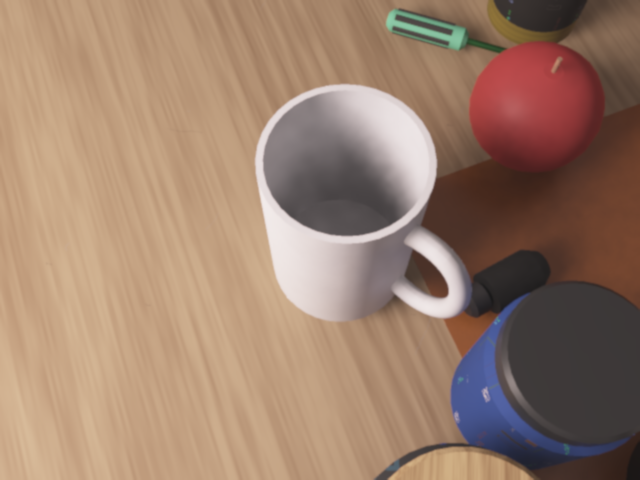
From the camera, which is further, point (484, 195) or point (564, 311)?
point (484, 195)

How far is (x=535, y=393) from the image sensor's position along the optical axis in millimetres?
254

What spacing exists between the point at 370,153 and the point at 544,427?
0.156 m

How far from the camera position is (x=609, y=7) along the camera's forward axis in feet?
1.502

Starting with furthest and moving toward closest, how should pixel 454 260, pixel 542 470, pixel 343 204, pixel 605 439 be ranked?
pixel 343 204 > pixel 542 470 > pixel 454 260 > pixel 605 439

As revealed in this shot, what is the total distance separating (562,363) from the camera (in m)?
0.259

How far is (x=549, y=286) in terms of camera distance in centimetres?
27.1

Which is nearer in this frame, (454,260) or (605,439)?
(605,439)

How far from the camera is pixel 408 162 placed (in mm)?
320

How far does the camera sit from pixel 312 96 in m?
0.297

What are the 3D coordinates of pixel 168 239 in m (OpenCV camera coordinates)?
(-0.088, 0.000, 0.394)

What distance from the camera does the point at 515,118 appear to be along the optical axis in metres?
0.358

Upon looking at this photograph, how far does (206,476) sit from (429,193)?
0.605ft

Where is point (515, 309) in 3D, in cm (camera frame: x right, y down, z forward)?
(7.7, 2.7, 26.8)

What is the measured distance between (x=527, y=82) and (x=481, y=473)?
0.681ft

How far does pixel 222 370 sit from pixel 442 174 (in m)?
0.173

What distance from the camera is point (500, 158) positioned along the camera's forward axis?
0.382m

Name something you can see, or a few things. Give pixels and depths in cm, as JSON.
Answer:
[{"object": "jar", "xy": [553, 376], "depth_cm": 25.7}, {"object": "mug", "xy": [347, 190], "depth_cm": 38.7}]
